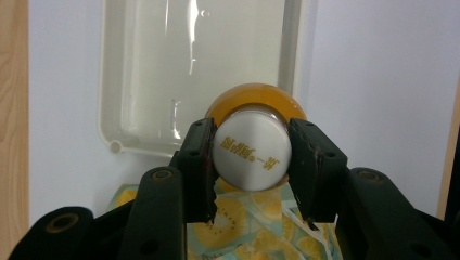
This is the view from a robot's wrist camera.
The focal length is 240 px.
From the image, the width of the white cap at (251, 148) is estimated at 1.2 in.
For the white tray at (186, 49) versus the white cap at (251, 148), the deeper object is the white tray.
